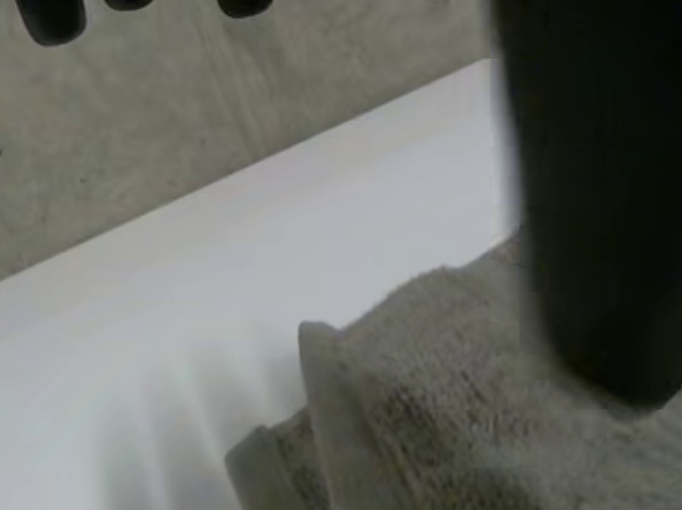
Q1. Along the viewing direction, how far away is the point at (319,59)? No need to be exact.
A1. roughly 65 cm

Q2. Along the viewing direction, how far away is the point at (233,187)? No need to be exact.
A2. roughly 61 cm

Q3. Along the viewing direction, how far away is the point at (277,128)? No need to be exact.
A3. roughly 65 cm

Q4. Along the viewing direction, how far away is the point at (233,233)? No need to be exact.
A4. roughly 52 cm

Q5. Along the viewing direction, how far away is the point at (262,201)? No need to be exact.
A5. roughly 56 cm

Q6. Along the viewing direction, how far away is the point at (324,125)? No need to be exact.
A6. roughly 67 cm

